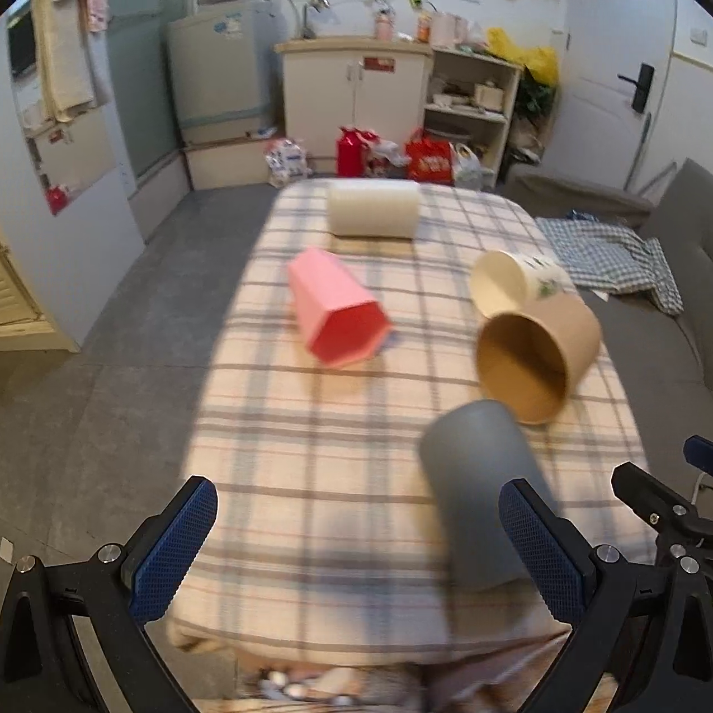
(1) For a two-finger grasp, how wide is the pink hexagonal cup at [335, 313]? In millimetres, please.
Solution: approximately 57 millimetres
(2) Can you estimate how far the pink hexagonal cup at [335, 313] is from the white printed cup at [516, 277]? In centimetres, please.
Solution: approximately 16.7 centimetres
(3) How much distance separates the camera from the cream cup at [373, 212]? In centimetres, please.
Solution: approximately 34.4 centimetres
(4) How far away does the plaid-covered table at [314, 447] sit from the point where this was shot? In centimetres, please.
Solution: approximately 23.9 centimetres
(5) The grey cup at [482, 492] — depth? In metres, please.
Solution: approximately 0.164 metres
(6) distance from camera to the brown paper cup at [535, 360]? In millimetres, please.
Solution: approximately 287 millimetres
